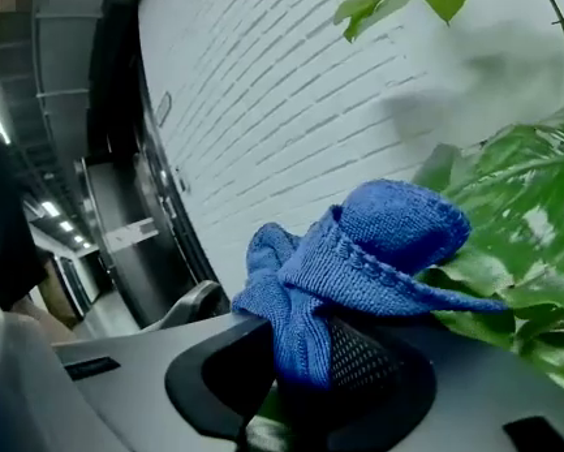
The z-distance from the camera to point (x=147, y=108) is 128.3 centimetres.
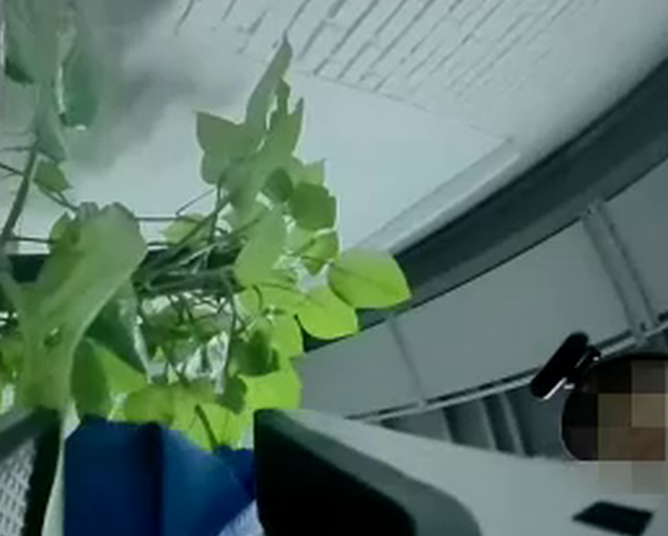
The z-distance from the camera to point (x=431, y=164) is 159.9 centimetres.
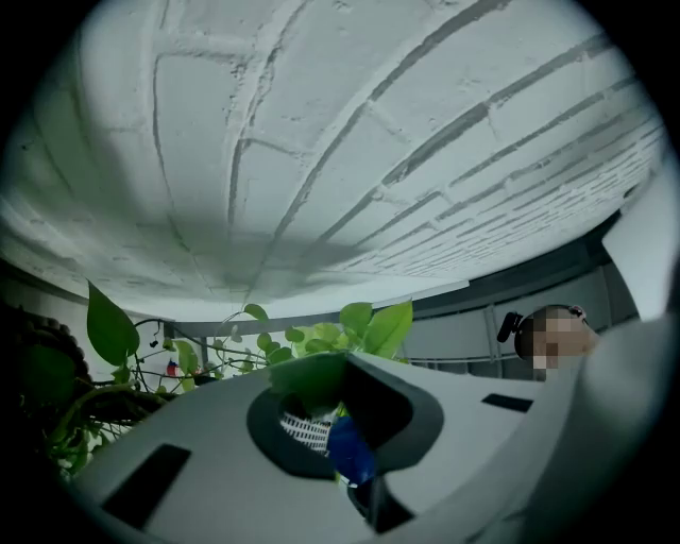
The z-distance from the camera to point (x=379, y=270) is 48.9 centimetres.
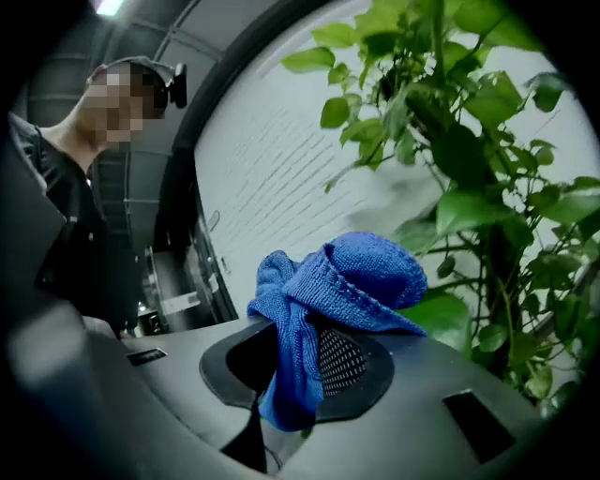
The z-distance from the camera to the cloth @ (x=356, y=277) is 8.3 centimetres.
